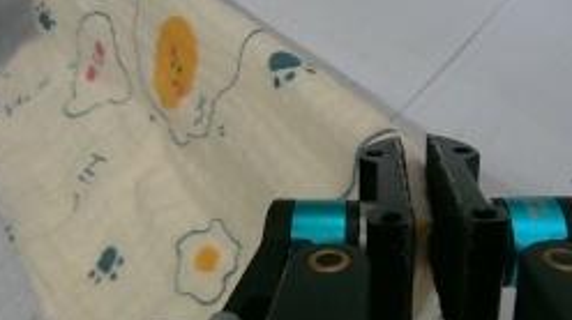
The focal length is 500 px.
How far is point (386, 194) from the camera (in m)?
0.087
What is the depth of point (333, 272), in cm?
6.8
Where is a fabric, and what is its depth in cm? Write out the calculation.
Pixel: (155, 120)
Endpoints: (33, 282), (238, 12)
Apparent size = √((238 − 33)² + (282 − 12)²) = 339 px
Physical size ≈ 13.8 cm
Distance = focal length × physical size / apparent size = 500 × 13.8 / 339 = 20.4 cm
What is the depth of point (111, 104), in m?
0.240
